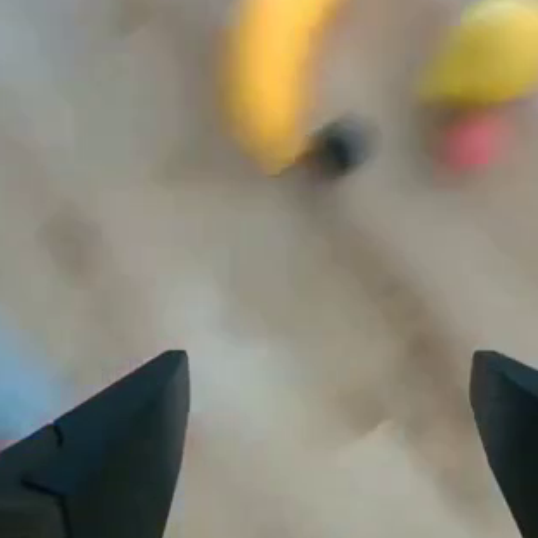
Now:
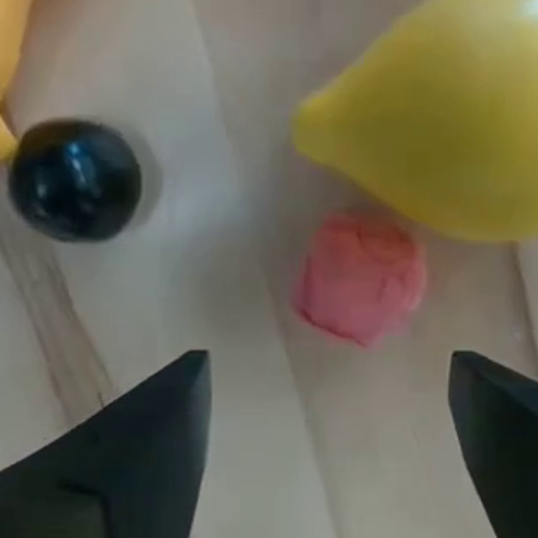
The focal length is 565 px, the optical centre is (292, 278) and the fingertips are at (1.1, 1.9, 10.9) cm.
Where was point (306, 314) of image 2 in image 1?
[455, 158]
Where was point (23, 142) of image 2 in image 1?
[320, 137]
